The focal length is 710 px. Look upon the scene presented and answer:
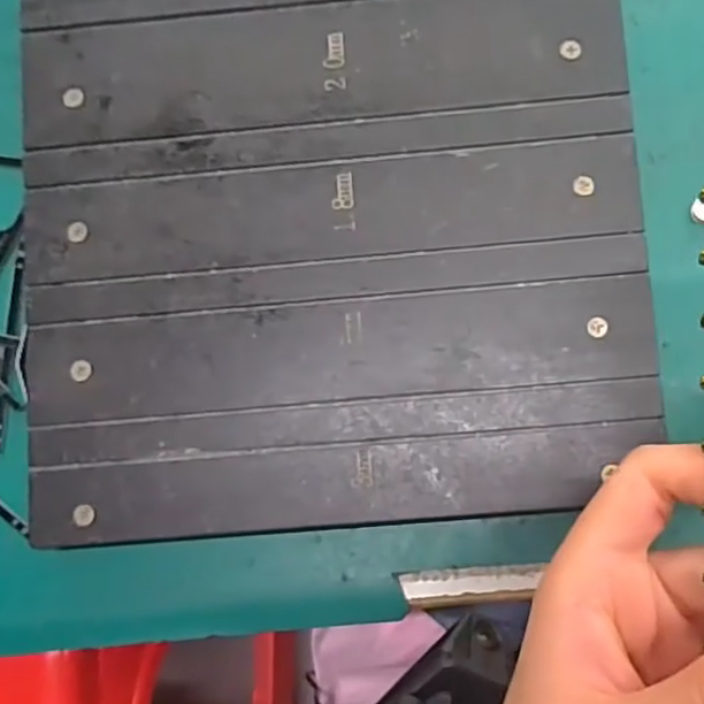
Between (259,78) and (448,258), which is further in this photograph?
(259,78)

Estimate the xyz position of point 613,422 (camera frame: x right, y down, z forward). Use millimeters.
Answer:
(93, 25, 237)

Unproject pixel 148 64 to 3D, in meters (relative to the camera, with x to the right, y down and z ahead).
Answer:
(-0.074, -0.107, 0.297)

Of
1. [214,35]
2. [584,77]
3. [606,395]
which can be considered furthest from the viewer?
[214,35]

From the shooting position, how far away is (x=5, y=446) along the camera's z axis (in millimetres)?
292

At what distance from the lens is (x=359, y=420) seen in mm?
254

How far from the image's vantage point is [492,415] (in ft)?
0.799

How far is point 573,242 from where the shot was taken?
0.834 feet

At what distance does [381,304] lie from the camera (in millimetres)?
261

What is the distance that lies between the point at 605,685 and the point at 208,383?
17.2 cm

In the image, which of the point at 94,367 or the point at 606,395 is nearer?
the point at 606,395

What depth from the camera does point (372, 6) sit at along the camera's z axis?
0.285 metres

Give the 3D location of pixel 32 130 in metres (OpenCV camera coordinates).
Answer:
(-0.118, -0.082, 0.301)

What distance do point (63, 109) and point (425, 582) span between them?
225 mm

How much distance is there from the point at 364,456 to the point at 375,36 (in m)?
0.158

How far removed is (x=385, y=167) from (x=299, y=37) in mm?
61

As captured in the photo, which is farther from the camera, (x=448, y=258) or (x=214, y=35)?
(x=214, y=35)

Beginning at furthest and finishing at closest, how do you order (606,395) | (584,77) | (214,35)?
(214,35) → (584,77) → (606,395)

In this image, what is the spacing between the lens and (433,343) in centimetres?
25.4

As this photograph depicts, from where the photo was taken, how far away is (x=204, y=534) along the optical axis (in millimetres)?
257

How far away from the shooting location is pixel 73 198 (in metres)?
0.291

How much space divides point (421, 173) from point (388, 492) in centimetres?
11.8

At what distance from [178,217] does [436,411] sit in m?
0.120
